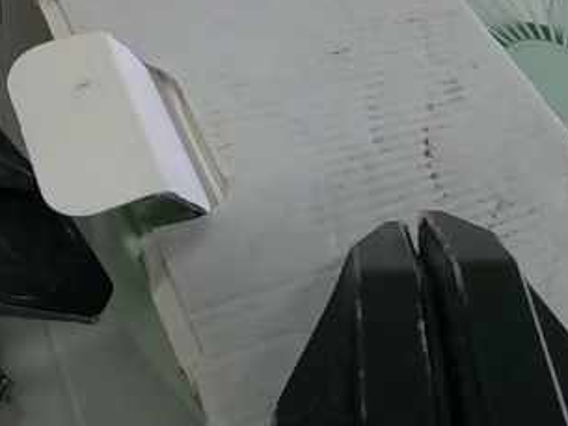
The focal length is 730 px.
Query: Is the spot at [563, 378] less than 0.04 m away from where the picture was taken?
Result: No.
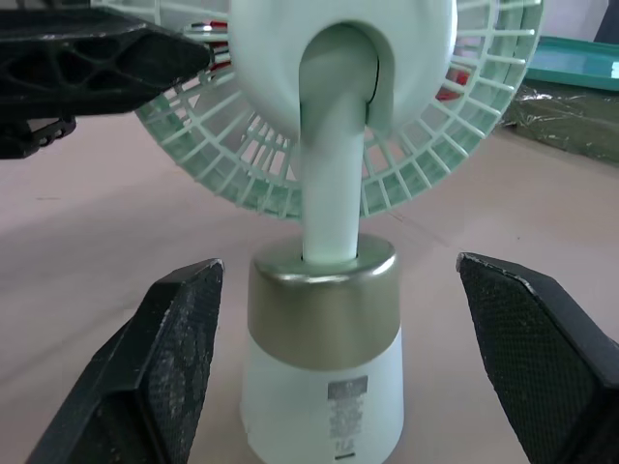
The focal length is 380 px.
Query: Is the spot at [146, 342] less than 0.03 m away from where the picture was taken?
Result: No.
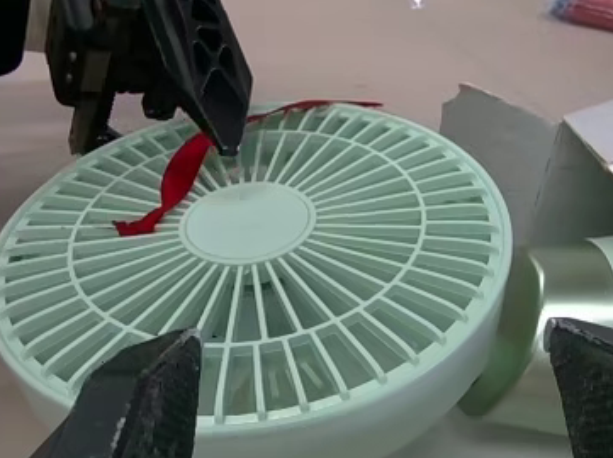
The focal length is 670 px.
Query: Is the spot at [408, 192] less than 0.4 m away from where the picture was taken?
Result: Yes.
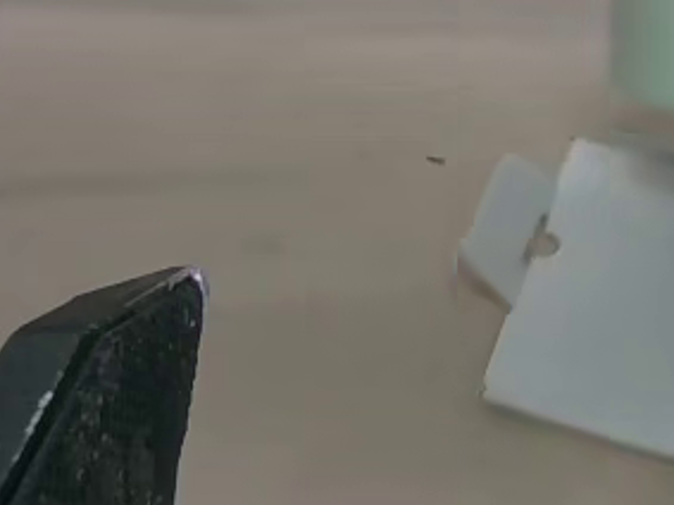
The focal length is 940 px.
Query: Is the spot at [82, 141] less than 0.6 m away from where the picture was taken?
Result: Yes.
